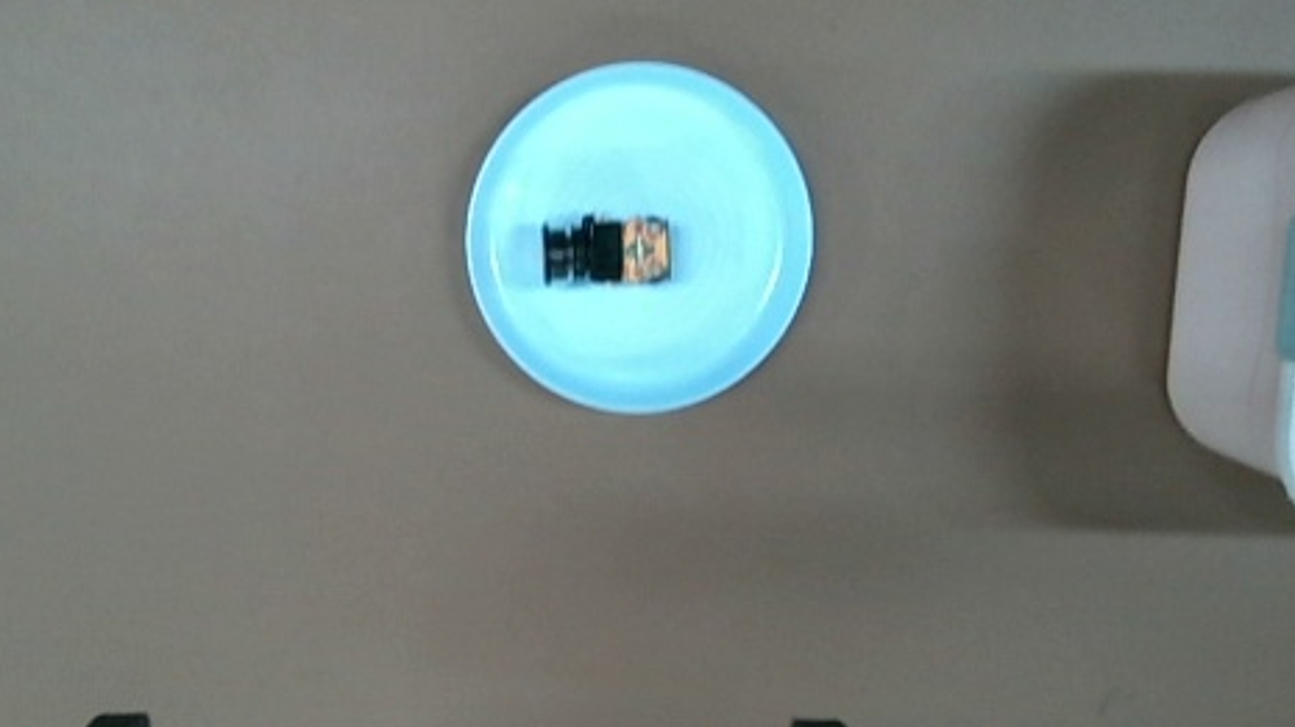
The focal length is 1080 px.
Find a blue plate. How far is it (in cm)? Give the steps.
Pixel: (630, 137)
Edge pixels: (517, 361), (763, 115)
Span in pixels = √((763 - 517)² + (361 - 115)²) = 348 px
True span ≈ 18.7 cm
Depth = focal length × true span / span in pixels = 1080 × 18.7 / 348 = 58.0 cm
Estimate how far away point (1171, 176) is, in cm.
59.3
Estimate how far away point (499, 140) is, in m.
0.575
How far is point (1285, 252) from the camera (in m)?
0.474
